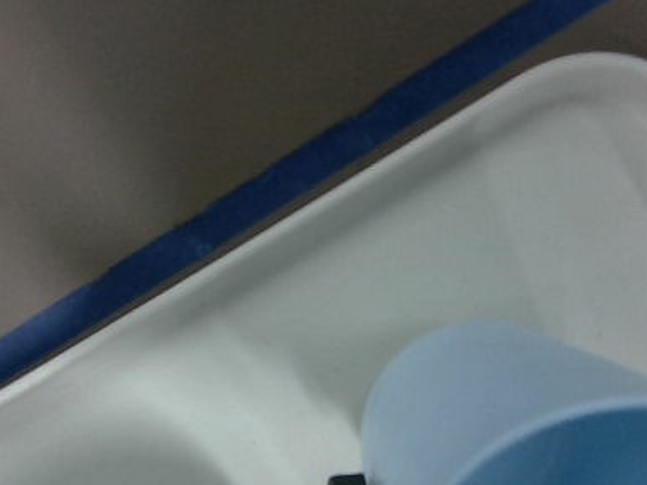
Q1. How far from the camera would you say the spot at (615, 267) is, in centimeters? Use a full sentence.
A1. Along the camera's viewing axis, the spot at (615, 267) is 20 centimeters out.

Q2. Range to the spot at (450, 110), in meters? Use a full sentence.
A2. The range from the camera to the spot at (450, 110) is 0.19 meters.

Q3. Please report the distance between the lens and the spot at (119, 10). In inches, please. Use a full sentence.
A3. The estimated depth of the spot at (119, 10) from the camera is 7 inches.

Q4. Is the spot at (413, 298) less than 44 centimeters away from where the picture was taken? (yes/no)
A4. yes

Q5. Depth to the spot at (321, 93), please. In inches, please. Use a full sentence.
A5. From where the picture was taken, the spot at (321, 93) is about 7 inches away.

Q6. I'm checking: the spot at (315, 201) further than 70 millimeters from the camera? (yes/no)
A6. yes

